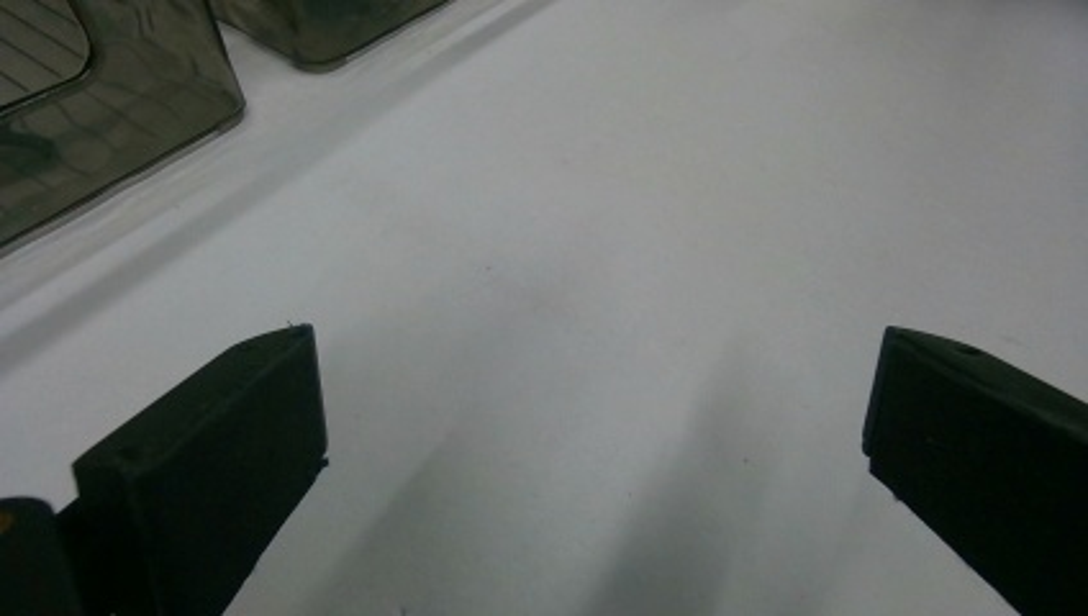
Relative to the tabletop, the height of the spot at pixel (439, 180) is 0 millimeters.
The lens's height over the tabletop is 118 millimeters.
